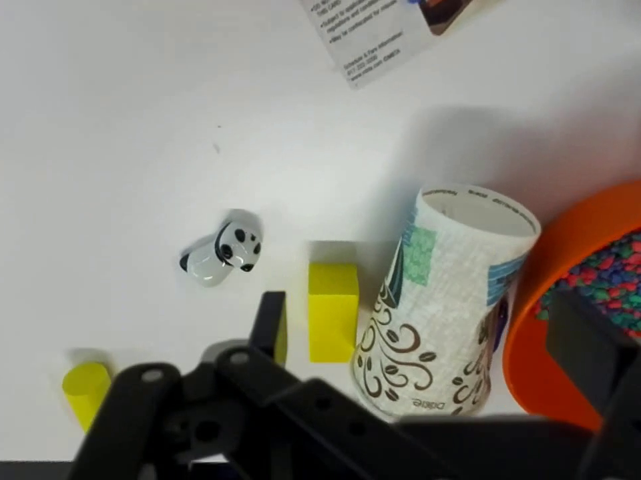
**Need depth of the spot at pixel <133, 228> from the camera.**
29.0 centimetres or so.

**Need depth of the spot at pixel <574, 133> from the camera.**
25.1 centimetres or so.

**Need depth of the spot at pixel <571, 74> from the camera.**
23.2 centimetres or so.

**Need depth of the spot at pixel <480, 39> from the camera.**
22.3 centimetres or so.

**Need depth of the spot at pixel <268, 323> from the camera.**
13.4 centimetres or so.

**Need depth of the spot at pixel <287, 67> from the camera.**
23.1 centimetres or so.

